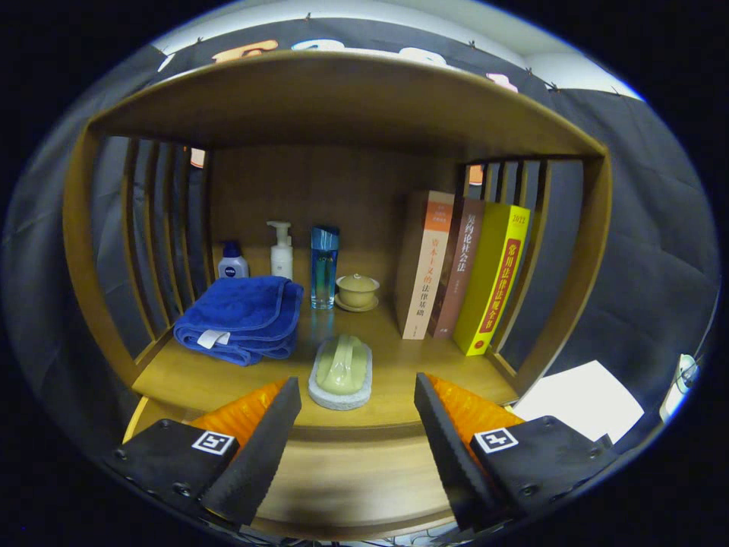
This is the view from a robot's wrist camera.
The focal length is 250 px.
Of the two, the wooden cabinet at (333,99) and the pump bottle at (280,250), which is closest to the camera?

The wooden cabinet is closest.

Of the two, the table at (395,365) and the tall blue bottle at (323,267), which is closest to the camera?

The table is closest.

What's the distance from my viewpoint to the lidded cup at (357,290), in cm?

Maybe 46.6 centimeters.

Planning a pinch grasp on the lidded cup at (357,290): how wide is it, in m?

0.078 meters or so.

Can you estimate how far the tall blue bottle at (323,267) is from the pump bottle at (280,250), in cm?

I get 9.4 centimeters.

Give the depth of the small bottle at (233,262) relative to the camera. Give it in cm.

I'd estimate 46.4 centimeters.

